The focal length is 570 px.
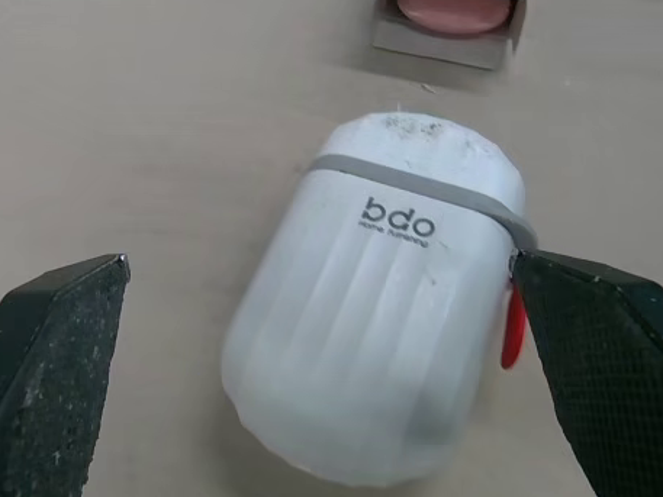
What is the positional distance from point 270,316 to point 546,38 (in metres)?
0.199

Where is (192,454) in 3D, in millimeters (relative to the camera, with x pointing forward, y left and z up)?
(133, 33, -49)

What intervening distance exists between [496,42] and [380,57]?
50 mm

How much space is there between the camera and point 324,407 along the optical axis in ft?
0.385

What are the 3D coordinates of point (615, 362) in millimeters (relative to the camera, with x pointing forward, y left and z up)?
(75, -36, -15)

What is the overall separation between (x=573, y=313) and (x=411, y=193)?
0.071 meters

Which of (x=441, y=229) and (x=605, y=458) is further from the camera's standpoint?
(x=441, y=229)

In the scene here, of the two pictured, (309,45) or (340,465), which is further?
(309,45)

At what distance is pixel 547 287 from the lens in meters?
0.094

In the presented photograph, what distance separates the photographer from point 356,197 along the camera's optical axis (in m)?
0.151

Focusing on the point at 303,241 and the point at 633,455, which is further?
the point at 303,241

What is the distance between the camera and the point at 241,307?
136mm

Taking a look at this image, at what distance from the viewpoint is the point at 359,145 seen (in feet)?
0.532

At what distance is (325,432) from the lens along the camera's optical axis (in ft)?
0.380

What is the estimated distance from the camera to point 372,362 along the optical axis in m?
0.122

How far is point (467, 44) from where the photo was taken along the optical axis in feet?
0.806

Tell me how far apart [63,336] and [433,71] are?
207 millimetres
